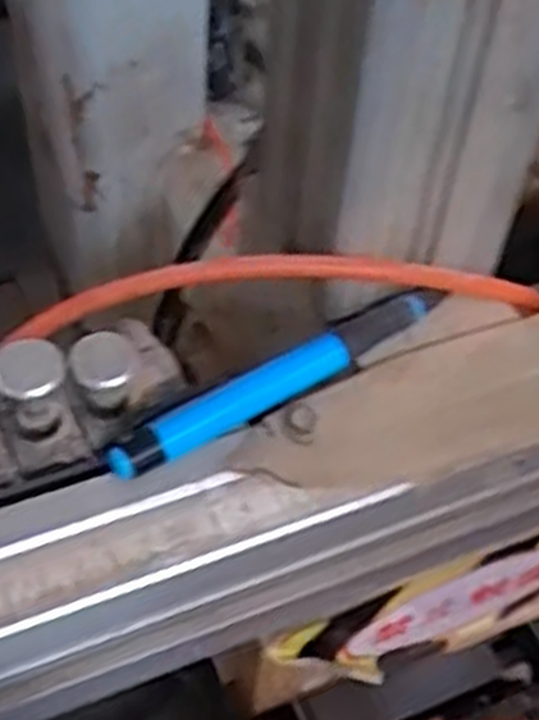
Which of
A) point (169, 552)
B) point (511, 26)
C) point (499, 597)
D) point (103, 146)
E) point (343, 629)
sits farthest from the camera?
point (103, 146)

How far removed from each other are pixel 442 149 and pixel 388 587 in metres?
0.163

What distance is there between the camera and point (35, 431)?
0.282 m

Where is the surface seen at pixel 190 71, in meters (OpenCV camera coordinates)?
(-0.071, -0.259, 0.882)

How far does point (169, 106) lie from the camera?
909mm

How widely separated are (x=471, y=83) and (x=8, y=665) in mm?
206

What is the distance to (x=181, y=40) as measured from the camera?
33.34 inches

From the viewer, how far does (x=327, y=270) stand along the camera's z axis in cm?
29.6

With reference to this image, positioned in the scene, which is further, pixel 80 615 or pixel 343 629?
pixel 343 629

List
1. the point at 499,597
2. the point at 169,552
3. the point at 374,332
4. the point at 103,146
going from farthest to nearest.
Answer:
the point at 103,146
the point at 499,597
the point at 374,332
the point at 169,552

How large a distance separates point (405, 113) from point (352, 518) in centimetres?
12.0

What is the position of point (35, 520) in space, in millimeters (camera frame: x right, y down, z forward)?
(-65, 44, 276)

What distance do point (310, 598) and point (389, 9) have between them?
19.5cm

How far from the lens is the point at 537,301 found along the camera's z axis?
33.2 cm

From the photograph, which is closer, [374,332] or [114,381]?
[114,381]

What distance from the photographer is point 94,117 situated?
0.871 meters

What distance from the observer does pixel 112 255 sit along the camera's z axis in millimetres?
1081

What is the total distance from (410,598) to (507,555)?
42mm

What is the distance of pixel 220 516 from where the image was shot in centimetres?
28.7

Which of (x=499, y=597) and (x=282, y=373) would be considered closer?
(x=282, y=373)

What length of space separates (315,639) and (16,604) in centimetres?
13.6

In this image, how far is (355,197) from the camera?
0.286 m

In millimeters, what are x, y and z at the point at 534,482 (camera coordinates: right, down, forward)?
(91, 42, 347)
